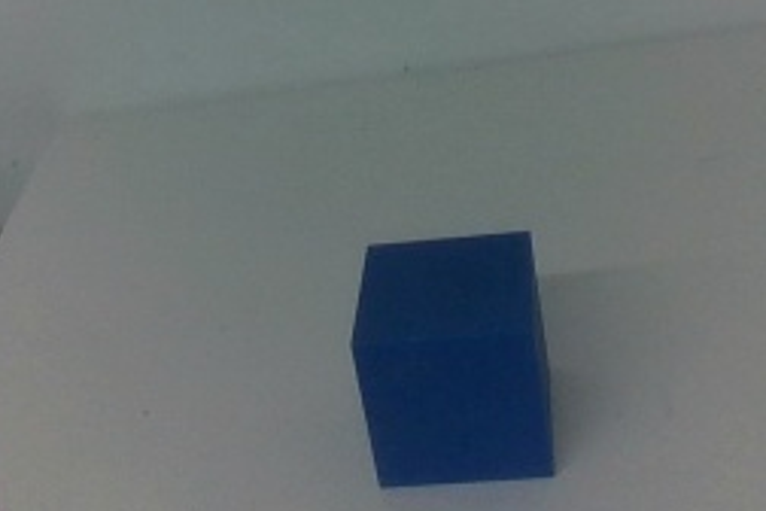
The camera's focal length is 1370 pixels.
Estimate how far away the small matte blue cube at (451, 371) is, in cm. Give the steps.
Actual size ≈ 6.8 cm
Opposite edges: (440, 242), (461, 481)
Apparent size = sqrt((461 - 440)^2 + (481 - 242)^2) = 240 px
Distance from the camera = focal length * actual size / apparent size = 1370 * 6.8 / 240 = 38.8 cm
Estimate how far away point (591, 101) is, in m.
0.591
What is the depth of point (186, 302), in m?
0.504
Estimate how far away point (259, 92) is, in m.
0.658
